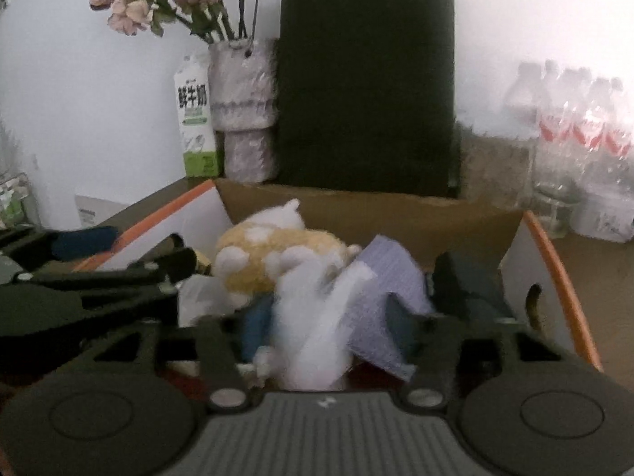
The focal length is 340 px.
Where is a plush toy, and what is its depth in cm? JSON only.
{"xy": [271, 243], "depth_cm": 23.0}
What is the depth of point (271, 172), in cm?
56.9
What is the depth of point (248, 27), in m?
0.51
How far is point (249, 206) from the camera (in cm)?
36.1
